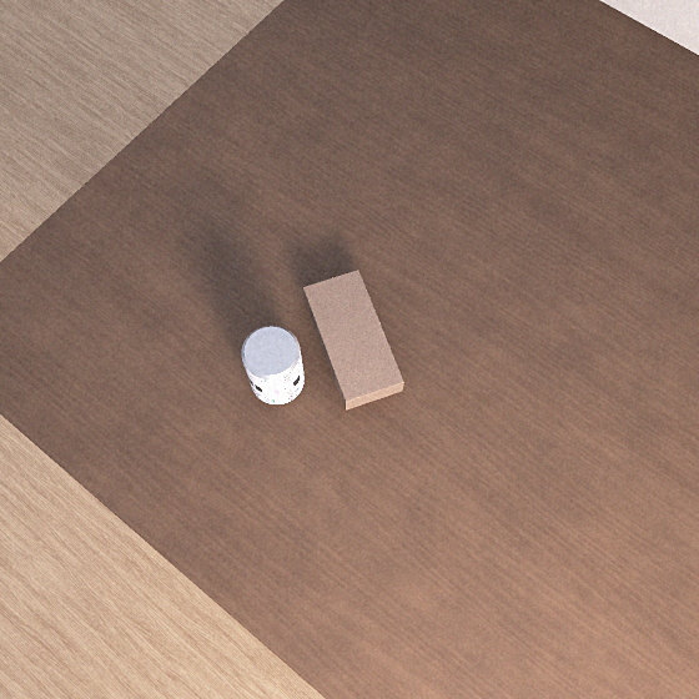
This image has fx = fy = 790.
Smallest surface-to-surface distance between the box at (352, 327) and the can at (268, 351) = 3.7 centimetres
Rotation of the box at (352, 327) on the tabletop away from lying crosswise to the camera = 70°
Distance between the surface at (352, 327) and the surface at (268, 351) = 14.3 centimetres
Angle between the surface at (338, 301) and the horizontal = 0°
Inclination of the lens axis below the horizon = 68°
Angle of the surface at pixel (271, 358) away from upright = 90°
